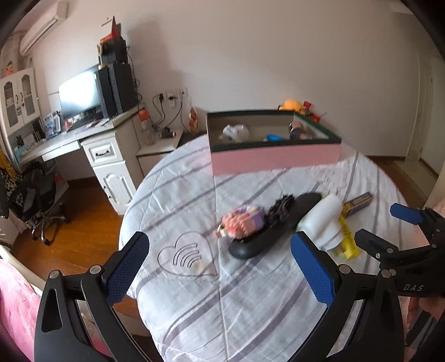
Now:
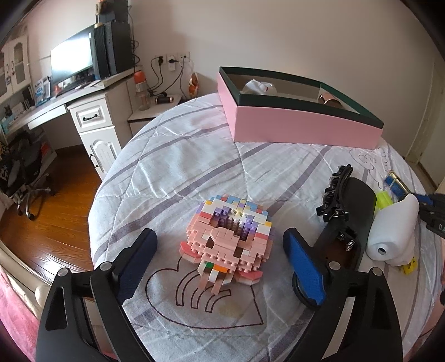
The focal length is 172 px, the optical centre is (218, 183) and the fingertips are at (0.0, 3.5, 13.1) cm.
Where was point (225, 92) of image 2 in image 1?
[208, 139]
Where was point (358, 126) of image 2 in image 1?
[317, 148]
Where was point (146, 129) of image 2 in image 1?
[155, 170]
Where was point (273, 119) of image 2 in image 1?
[237, 158]
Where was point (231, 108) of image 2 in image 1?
[209, 153]
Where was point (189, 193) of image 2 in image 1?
[183, 209]
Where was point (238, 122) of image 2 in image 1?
[213, 163]
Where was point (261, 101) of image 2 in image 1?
[229, 147]
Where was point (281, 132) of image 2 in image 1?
[247, 165]
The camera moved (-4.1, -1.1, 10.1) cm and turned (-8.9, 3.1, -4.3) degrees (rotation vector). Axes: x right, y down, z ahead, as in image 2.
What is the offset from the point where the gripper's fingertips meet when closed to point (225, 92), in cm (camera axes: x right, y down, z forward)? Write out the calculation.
Same point in image 1: (208, 139)
Lens distortion: large, but it mostly cancels out here
Corrected for the turn = (208, 139) rotated by (8.9, -3.1, 4.3) degrees = (202, 108)
Shift in x = 202 − 225 = -23 px
Pixels from centre = 202 − 218 = -16 px
Depth = (focal length × move right − pixels from centre × move ahead) ÷ shift = (172 × (-4.1) − (-16) × 10.1) ÷ (-23) = (-705.2 − (-161.6)) ÷ (-23) = -543.6 ÷ (-23) = 23.6 cm
Right of the camera ≈ 1.2 cm
Down from the camera ≈ -13.8 cm
From the fingertips = (right, down, depth) − fingertips = (1.2, -13.8, 23.6) − (0.0, 3.5, 13.1) = (1.2, -17.3, 10.5) cm
Between the fingers? no
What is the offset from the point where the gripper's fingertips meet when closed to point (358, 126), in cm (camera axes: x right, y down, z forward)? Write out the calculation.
Same point in image 1: (317, 148)
Lens distortion: too large to triangulate
Depth ≈ 18.5 cm
Right of the camera ≈ 21.5 cm
Down from the camera ≈ -8.7 cm
From the fingertips = (right, down, depth) − fingertips = (21.5, -8.7, 18.5) − (0.0, 3.5, 13.1) = (21.5, -12.2, 5.4) cm
Between the fingers? no
